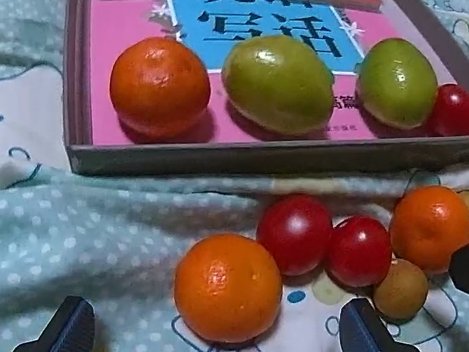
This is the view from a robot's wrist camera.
**The orange @ (227, 280): how wide? Tell me briefly.**
Probably around 1.4 in.

**how far away is the green fruit @ (274, 79) from the camera in this shot
Tell me briefly.**
About 6.2 in from the camera.

**What's the as-the-crow-flies distance from the orange @ (227, 280) to the green fruit @ (274, 79)? Tell me briefly.**
approx 3.2 in

